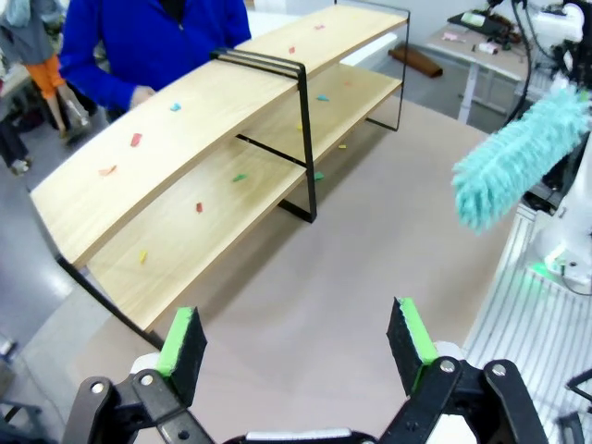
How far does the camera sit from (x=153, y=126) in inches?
17.16

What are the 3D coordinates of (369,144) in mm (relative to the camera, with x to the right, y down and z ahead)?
(201, -224, 884)

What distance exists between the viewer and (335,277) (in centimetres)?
65.0

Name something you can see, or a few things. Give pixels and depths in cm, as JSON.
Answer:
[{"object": "shelves", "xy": [186, 139], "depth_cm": 40.6}, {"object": "fluffy duster", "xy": [518, 157], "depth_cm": 37.1}]

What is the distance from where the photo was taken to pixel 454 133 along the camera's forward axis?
0.896 m

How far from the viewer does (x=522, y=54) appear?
1491 millimetres

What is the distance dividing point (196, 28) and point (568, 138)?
0.823 m

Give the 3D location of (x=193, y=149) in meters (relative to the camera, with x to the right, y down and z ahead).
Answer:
(-0.125, -0.095, 0.392)

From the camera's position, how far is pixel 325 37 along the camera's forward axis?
22.52 inches

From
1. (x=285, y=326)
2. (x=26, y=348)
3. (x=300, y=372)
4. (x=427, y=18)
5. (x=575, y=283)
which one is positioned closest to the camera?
(x=300, y=372)

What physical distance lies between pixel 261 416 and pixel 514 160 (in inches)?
21.52

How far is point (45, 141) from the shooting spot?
2646 mm

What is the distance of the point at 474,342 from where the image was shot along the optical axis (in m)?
0.670

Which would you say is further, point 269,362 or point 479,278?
point 479,278

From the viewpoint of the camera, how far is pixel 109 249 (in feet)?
1.755

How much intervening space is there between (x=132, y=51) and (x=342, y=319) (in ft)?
2.548

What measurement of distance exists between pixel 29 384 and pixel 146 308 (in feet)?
5.310

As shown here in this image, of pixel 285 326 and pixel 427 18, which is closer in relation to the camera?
pixel 285 326
